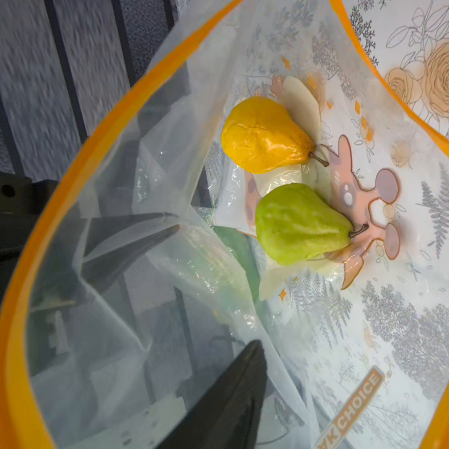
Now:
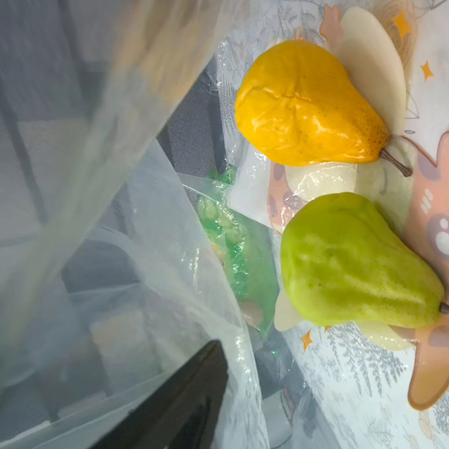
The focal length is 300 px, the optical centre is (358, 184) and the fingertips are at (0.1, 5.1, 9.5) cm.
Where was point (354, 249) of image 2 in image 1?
[297, 208]
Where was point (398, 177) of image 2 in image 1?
[322, 169]
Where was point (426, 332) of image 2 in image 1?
[347, 254]
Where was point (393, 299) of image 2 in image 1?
[321, 233]
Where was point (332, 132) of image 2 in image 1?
[279, 146]
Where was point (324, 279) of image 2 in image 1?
[281, 227]
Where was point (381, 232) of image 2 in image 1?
[314, 199]
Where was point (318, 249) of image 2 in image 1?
[276, 210]
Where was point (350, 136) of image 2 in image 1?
[290, 146]
